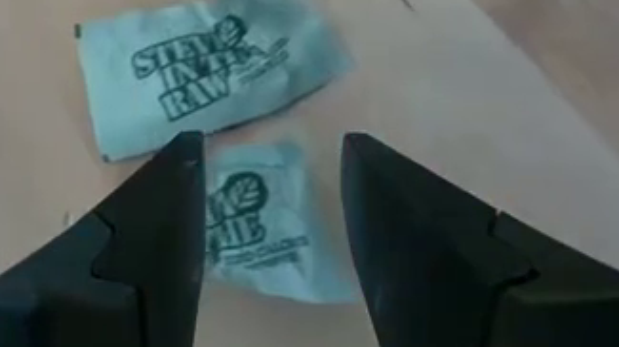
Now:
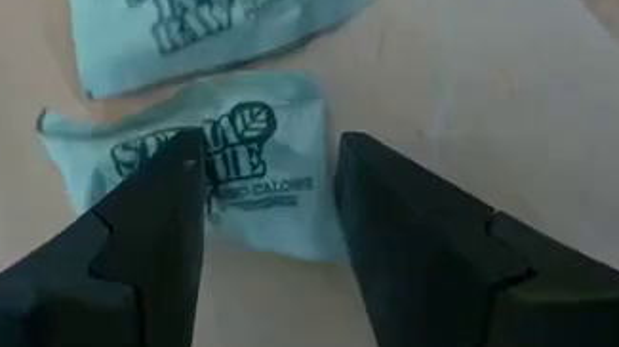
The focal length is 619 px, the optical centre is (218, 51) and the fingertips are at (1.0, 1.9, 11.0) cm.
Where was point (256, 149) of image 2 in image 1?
[253, 216]
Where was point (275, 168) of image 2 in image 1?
[273, 230]
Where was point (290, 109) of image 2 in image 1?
[279, 173]
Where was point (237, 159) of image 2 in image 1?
[237, 228]
